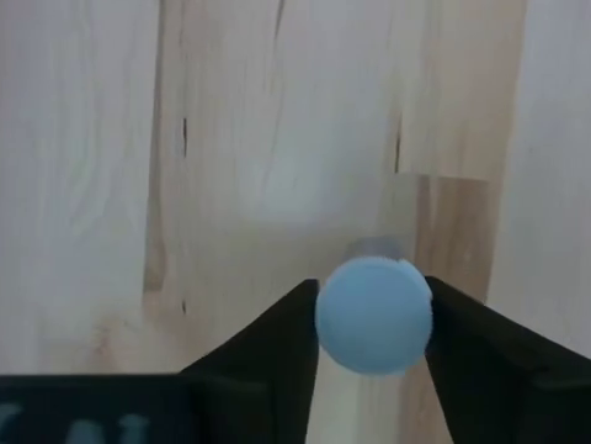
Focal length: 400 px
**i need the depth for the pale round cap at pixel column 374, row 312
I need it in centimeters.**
about 8.5 cm

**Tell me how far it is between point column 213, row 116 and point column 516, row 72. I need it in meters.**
about 0.111 m

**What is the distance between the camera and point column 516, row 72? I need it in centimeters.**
about 13.5 cm

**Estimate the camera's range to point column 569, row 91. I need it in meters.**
about 0.132 m

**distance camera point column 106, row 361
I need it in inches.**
about 6.6 in

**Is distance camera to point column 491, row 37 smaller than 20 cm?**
yes

